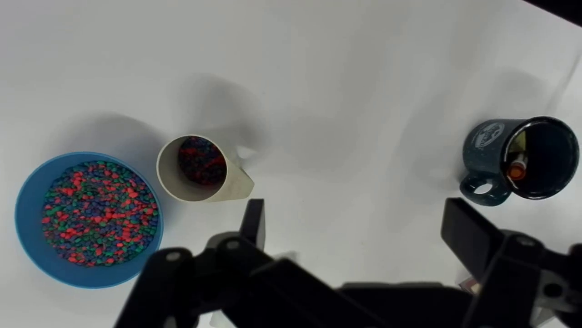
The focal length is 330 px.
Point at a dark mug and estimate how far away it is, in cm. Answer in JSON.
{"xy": [550, 142], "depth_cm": 43.1}
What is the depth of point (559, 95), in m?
0.496
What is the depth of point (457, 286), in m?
0.535
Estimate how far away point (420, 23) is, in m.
0.467
